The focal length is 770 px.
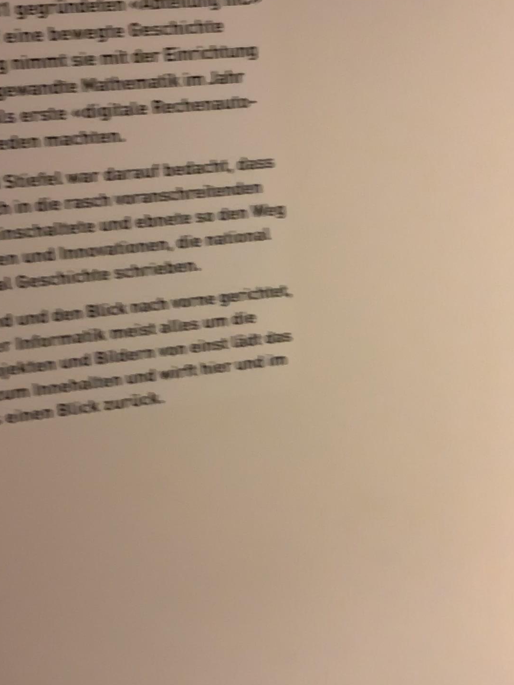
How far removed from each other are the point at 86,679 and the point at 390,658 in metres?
0.45

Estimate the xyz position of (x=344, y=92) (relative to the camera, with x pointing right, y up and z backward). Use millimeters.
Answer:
(120, 343, -1042)

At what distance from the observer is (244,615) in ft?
3.73

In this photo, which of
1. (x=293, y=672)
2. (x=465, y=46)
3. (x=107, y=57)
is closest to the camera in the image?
(x=107, y=57)

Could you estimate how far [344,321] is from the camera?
3.59 feet

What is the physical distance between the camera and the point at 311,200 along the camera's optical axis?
1.06m

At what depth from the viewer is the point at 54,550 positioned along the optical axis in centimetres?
107

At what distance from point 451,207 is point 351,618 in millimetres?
628

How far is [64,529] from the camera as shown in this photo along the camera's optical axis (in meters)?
1.07

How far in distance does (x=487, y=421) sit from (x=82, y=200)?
67cm

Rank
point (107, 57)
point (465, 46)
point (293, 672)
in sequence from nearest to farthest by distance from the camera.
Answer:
1. point (107, 57)
2. point (465, 46)
3. point (293, 672)

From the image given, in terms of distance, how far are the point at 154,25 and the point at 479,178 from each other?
0.50 m

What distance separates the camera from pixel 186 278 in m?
1.04

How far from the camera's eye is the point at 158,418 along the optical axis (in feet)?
3.50

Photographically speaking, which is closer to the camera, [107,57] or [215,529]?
[107,57]

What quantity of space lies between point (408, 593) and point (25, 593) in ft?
1.84

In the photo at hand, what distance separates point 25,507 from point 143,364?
254 mm

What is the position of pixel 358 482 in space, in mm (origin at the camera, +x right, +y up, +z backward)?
(149, -205, -1136)

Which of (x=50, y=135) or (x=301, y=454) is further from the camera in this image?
(x=301, y=454)

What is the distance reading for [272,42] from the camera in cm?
101

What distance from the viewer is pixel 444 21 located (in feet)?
3.44

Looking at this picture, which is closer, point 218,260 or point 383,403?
point 218,260

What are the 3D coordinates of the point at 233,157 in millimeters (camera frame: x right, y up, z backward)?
(-32, 251, -1030)
